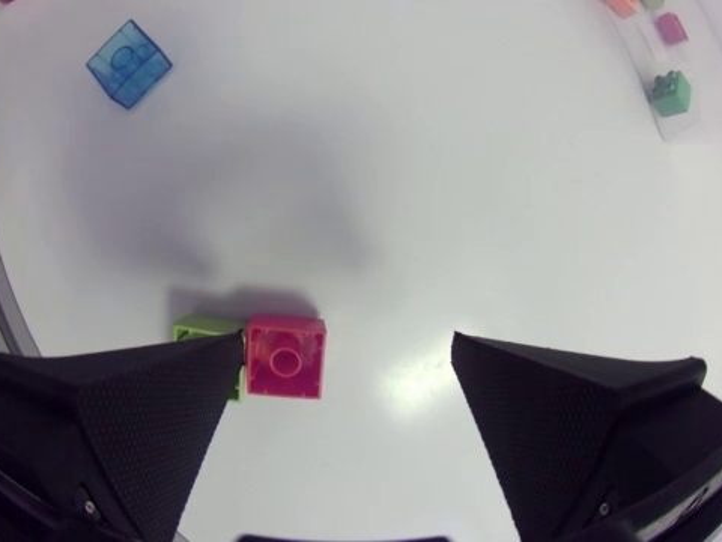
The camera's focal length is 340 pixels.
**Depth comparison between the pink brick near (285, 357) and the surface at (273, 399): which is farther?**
surface at (273, 399)

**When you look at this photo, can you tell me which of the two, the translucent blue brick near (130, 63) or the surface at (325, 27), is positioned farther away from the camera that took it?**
surface at (325, 27)

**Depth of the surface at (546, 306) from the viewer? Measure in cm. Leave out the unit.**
17.6

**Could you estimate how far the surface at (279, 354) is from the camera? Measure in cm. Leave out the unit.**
13.2

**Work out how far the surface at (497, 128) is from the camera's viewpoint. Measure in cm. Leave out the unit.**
15.8

